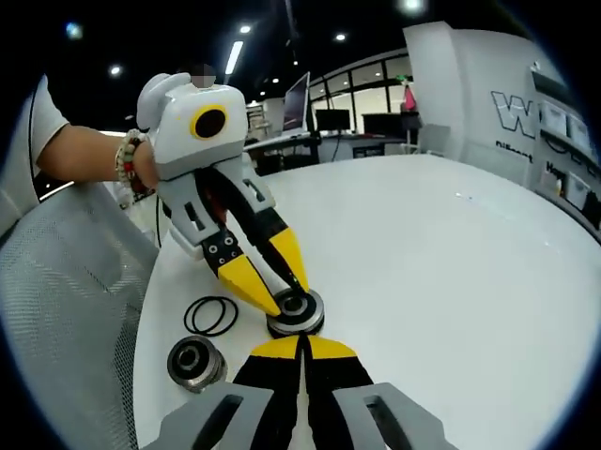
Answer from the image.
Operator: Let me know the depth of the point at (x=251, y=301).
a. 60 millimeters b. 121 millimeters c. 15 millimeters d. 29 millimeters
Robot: b
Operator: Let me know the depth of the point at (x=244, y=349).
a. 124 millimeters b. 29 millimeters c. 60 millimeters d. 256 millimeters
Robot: a
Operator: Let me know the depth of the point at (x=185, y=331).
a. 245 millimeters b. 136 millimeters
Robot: b
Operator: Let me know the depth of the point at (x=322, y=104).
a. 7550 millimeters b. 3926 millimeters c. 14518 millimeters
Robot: b
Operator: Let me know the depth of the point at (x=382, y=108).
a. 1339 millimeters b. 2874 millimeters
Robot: b
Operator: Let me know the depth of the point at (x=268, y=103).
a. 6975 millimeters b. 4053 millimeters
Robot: b
